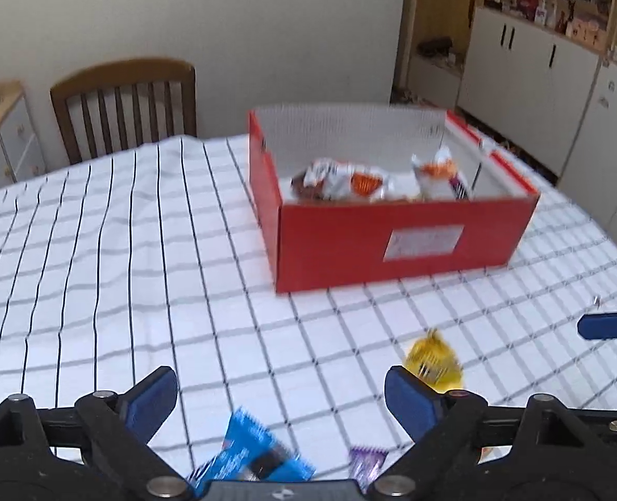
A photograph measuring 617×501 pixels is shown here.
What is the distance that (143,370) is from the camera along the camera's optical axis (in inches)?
11.37

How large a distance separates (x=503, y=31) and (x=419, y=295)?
2.41m

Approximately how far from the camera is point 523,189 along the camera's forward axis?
37.2 centimetres

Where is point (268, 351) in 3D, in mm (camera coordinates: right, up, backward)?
(-33, -85, -318)

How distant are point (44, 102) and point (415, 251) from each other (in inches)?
44.67

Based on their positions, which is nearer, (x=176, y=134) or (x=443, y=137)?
(x=443, y=137)

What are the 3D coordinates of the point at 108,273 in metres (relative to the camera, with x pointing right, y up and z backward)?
(-0.207, -0.021, -0.365)

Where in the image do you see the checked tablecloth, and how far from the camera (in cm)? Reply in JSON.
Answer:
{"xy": [77, 255], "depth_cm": 38.1}

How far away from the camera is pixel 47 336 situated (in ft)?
0.98

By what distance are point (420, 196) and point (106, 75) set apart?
96.7 centimetres

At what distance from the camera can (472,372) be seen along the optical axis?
1.028 feet

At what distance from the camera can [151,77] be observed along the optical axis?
960mm

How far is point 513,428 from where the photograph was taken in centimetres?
8.4

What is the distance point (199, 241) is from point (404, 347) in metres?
0.24

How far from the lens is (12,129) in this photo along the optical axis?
2.436 feet

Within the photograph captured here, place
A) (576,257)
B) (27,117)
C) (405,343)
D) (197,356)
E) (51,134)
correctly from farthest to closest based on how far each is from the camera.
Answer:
(51,134), (27,117), (576,257), (405,343), (197,356)

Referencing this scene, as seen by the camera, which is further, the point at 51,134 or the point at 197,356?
the point at 51,134

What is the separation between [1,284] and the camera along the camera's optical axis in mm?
339
